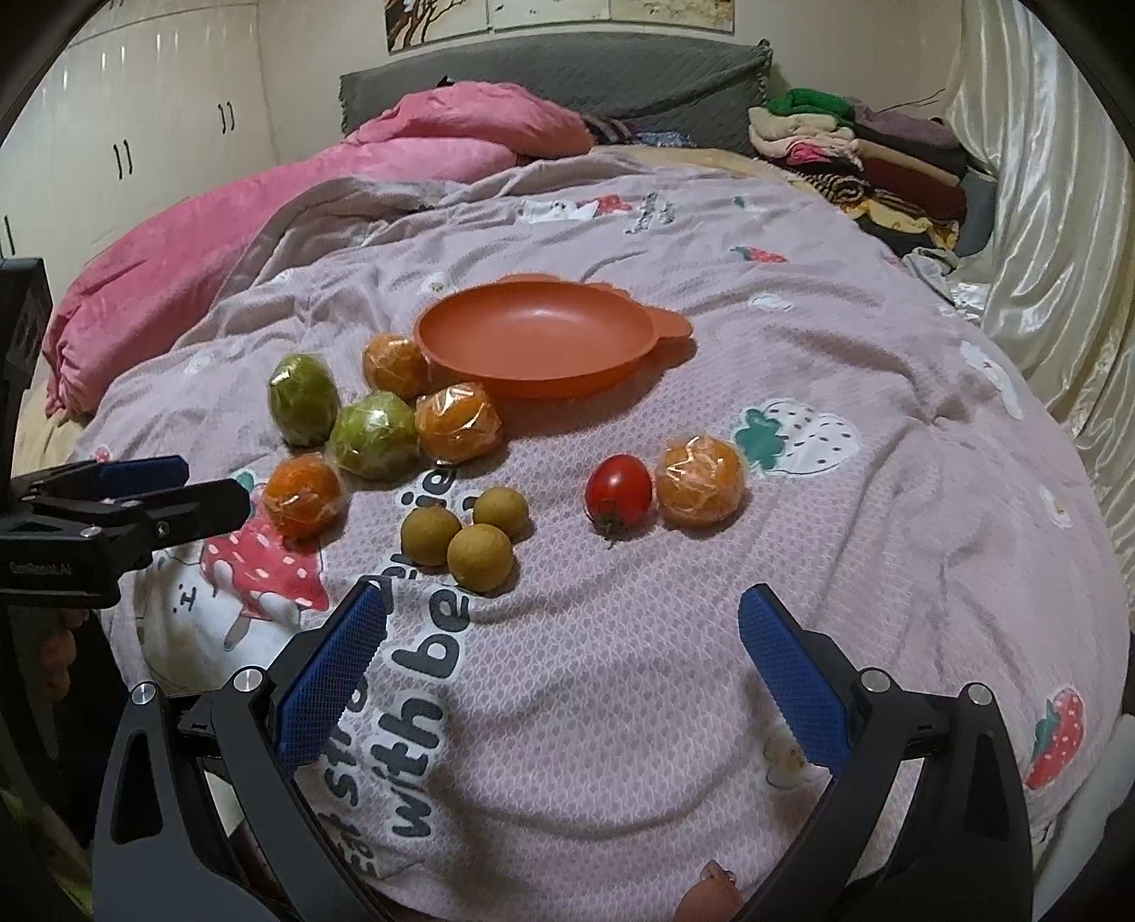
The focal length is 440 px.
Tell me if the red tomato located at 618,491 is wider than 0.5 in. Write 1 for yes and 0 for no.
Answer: 1
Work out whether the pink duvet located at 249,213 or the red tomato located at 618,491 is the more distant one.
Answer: the pink duvet
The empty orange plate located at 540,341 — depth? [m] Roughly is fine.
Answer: 0.27 m
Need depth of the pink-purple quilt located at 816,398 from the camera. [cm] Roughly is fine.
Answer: 22 cm
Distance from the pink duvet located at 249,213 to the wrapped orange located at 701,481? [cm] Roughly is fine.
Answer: 59 cm
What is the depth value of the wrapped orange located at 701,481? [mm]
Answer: 162 mm
